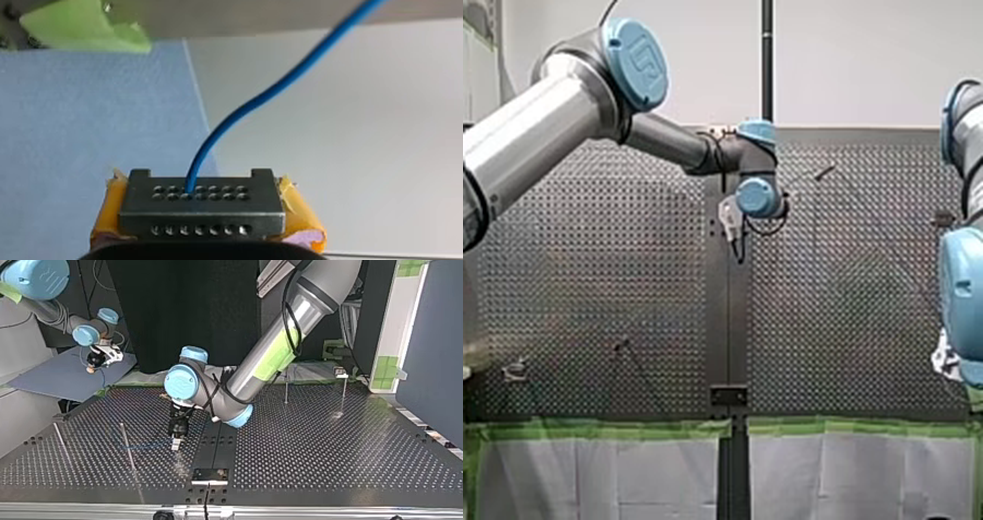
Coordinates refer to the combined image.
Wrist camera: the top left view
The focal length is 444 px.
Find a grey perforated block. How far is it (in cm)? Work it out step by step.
Pixel: (203, 201)
Endpoints: (122, 204), (281, 204)
Span in the image = 281 − 122 = 159 px
Physical span ≈ 4.0 cm
Distance from the camera = focal length × physical span ÷ span in the image = 444 × 4.0 ÷ 159 = 11.2 cm
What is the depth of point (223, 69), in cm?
37.4
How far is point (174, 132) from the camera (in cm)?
47.4
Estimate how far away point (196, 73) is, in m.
0.397
